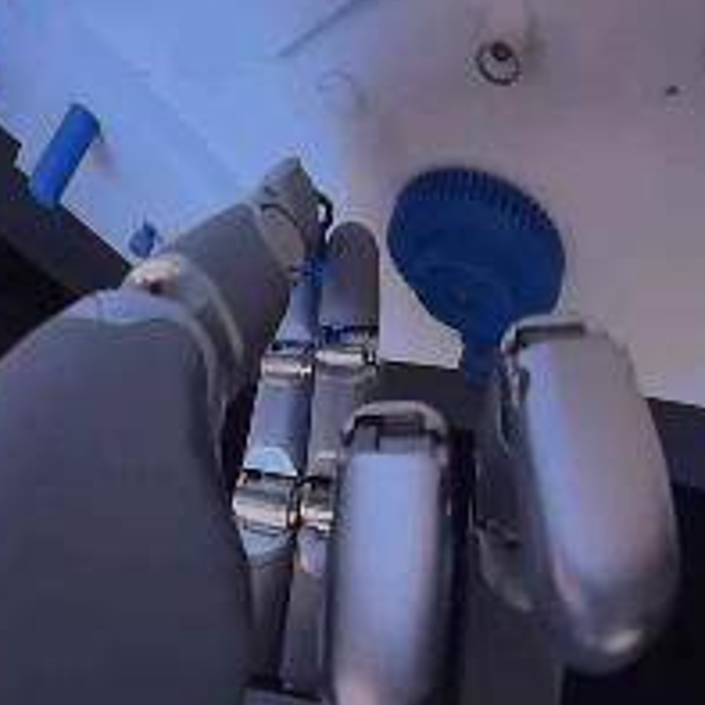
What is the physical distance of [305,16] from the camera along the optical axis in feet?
0.391

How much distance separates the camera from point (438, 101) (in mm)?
134

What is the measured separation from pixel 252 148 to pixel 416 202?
6.8 cm

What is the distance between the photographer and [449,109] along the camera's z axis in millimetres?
135

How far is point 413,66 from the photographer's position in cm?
12.8

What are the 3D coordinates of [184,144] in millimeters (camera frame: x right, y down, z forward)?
(-67, -72, 192)

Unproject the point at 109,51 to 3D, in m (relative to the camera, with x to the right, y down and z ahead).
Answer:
(-0.087, -0.096, 0.160)

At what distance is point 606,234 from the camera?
5.60 inches

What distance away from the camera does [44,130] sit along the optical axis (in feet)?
0.704

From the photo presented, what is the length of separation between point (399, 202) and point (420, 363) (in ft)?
0.405

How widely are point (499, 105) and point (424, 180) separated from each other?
0.116 feet

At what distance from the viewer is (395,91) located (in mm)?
138

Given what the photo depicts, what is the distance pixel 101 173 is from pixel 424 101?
176 millimetres

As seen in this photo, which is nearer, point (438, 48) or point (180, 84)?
point (438, 48)

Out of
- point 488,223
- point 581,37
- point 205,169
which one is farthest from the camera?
point 205,169

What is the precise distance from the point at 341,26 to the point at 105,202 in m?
0.188

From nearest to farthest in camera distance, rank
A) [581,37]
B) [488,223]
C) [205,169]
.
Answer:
[581,37], [488,223], [205,169]

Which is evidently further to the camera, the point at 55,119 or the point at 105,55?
the point at 55,119

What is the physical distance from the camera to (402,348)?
0.276 metres

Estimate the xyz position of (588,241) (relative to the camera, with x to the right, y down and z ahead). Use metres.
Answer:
(0.074, -0.027, 0.148)

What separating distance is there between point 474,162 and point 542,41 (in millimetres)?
43

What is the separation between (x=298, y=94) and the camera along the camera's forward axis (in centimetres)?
15.2
